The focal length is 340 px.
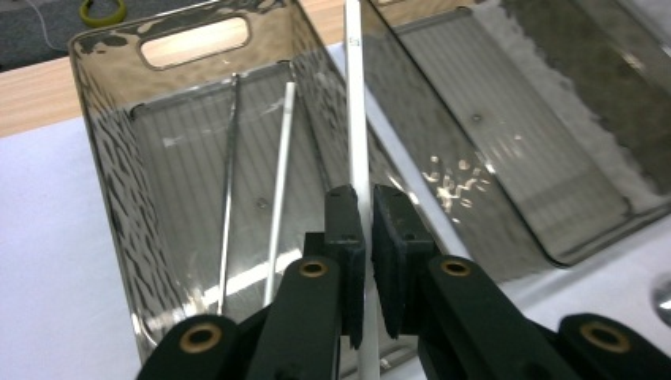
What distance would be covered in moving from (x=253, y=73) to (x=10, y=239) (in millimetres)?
223

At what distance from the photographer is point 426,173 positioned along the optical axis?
0.892 ft

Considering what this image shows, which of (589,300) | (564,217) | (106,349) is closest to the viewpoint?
(106,349)

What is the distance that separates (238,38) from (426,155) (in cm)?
17.9

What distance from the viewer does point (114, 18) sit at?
1.17m

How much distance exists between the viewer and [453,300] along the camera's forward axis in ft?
0.20

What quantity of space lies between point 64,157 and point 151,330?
0.19 m

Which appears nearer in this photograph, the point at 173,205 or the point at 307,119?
the point at 173,205

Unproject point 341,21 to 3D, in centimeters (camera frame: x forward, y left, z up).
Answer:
(35.2, -0.6, 17.4)

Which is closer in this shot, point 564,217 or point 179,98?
point 564,217

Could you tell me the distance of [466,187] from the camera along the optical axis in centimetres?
22.9

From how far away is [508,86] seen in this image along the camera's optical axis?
0.33 meters

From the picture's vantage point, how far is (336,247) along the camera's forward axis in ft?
0.24

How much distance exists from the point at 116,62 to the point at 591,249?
13.35 inches

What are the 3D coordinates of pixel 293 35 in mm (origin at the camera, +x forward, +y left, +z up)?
(282, 35, 128)

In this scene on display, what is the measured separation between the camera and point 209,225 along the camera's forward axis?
25.4 centimetres

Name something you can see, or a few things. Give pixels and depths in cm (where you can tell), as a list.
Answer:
- thin metal rod (228,197): 26.1 cm
- white chopstick (358,149)

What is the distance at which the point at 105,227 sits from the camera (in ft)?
0.82
